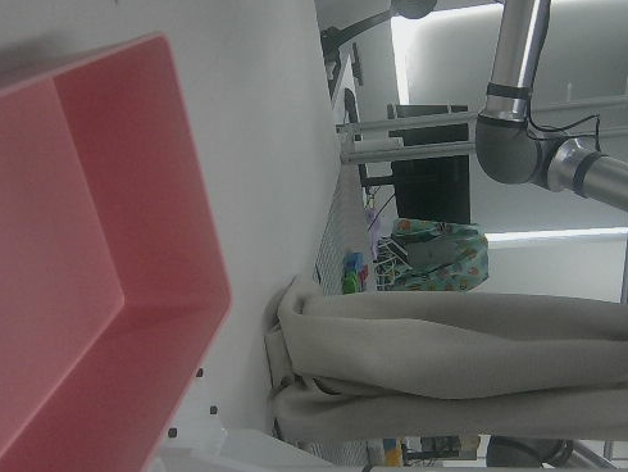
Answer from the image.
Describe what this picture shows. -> A sideways view of a white table with an open pink container and a draped grey-beige cloth on it, with metallic robot arm parts and a cluttered room in the background.
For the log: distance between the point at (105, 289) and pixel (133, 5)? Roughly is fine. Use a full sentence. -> Measured in 3D, the distance from the point at (105, 289) to pixel (133, 5) is 29 centimetres.
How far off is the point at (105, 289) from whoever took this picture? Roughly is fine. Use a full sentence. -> Seen from the camera, the point at (105, 289) lies at a depth of 51 centimetres.
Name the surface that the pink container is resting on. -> a white tabletop
